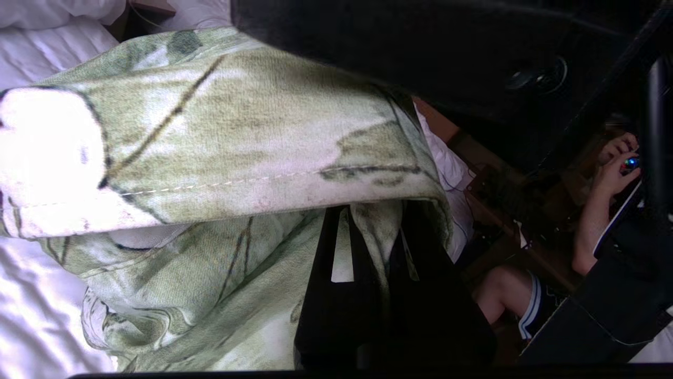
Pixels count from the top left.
> When you look at this picture and think about how far things are from the camera, which would you say is nearer, the spot at 58,348 or the spot at 56,50?
spot at 58,348
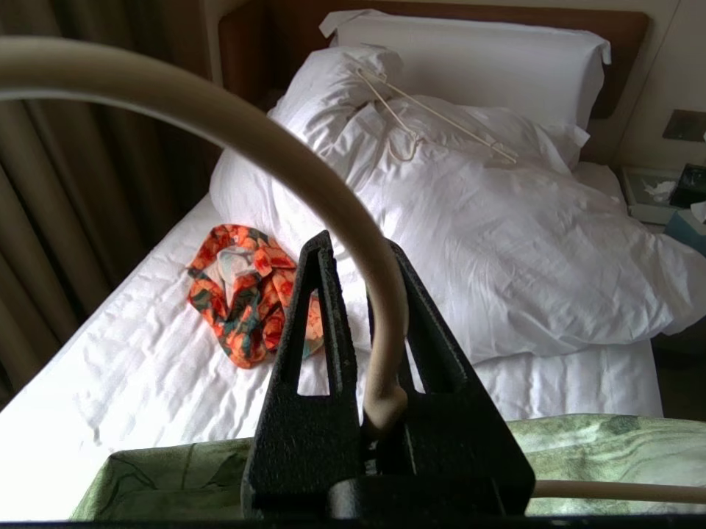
> When you look at this picture and think about how far things are from the camera, which would you say is nearer, the spot at 557,214 or the spot at 503,70?
spot at 557,214
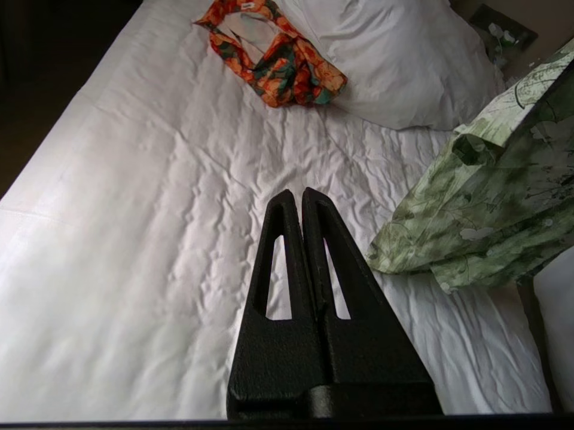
> When you look at this picture and think about how far things are from the camera, which would you say is nearer, the spot at 547,77 or the spot at 263,150?
spot at 547,77
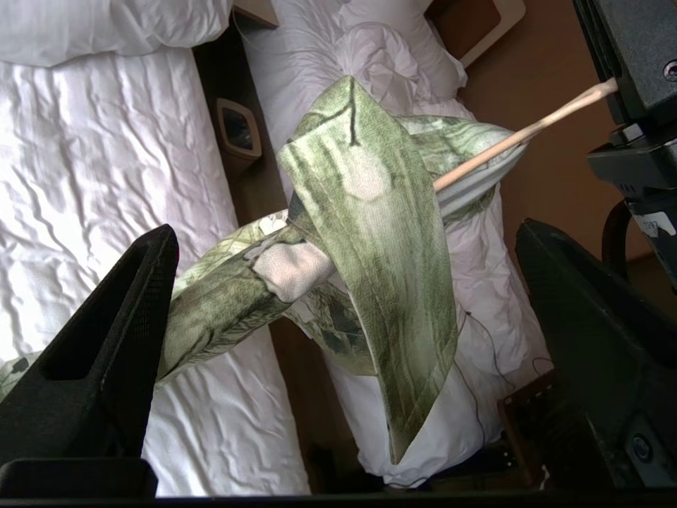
> When you look at this picture and think about how far things are from the camera, which would you say is nearer, the spot at 484,273 or the spot at 202,408?
spot at 202,408
